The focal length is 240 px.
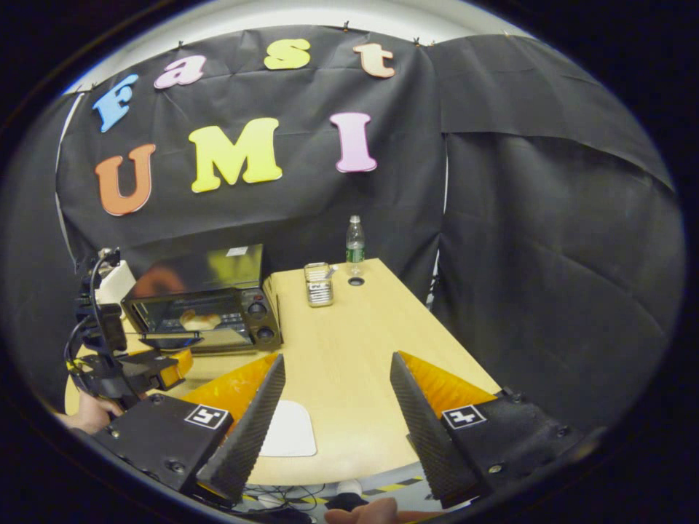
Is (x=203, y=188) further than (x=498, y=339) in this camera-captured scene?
No

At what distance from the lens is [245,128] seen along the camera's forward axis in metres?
0.680

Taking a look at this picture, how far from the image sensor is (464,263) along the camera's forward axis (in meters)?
1.018

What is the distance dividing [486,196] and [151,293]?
45.22 inches

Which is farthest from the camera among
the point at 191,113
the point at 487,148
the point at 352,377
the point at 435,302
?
the point at 435,302

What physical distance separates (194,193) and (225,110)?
0.396 meters

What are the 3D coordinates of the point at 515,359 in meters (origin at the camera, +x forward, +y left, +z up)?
(0.734, -0.731, -0.466)

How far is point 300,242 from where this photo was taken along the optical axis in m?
0.940

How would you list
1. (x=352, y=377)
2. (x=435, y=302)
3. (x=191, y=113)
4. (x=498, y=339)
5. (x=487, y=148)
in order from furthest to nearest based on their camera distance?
(x=435, y=302) → (x=498, y=339) → (x=487, y=148) → (x=191, y=113) → (x=352, y=377)

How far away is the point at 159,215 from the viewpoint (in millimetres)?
646

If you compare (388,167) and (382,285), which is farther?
(388,167)

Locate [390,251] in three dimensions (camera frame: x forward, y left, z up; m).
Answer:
(1.095, -0.196, 0.057)

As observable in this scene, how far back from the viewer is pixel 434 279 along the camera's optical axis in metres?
1.263

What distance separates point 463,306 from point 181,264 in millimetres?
1183

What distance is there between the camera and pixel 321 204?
906 mm

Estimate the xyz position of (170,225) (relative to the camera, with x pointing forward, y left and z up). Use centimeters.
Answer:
(69.1, 68.0, 16.7)

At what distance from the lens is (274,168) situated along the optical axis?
789 mm

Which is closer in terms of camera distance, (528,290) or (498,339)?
(528,290)

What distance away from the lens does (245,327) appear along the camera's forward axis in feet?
1.475

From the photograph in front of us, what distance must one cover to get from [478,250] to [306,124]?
93.3 centimetres

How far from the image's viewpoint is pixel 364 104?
770 millimetres

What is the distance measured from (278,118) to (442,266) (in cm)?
110.5

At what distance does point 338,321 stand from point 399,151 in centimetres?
82.7
